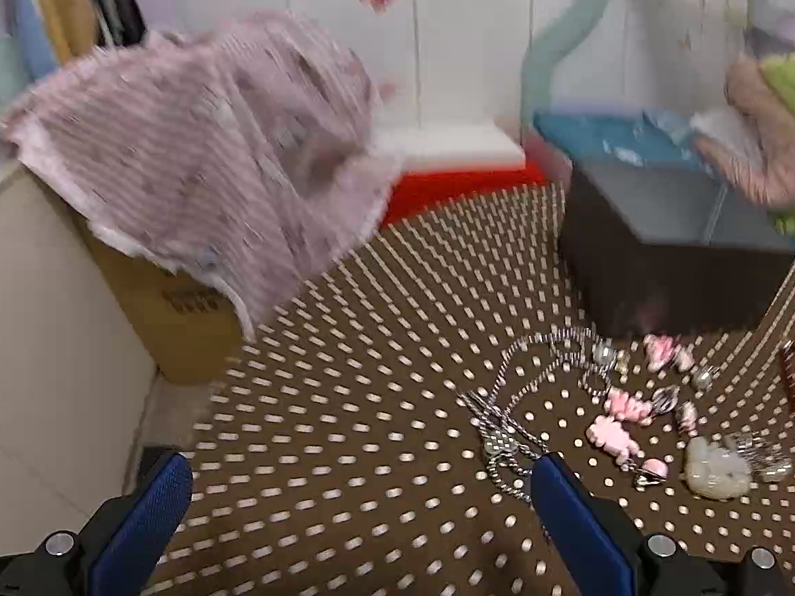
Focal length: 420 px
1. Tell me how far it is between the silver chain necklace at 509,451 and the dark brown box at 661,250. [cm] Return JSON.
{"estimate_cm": 11.6}
